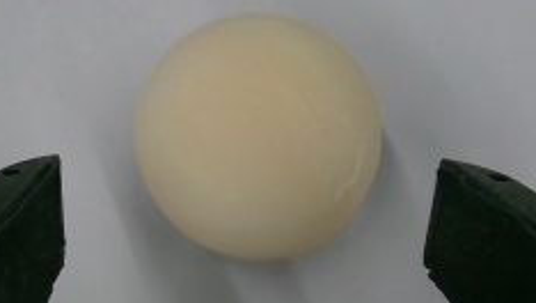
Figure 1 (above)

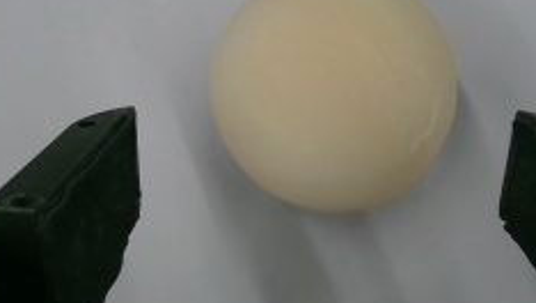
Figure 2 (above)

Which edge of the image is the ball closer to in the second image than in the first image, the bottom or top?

Top

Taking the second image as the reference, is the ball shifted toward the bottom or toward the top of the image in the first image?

Toward the bottom

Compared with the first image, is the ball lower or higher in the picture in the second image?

Higher

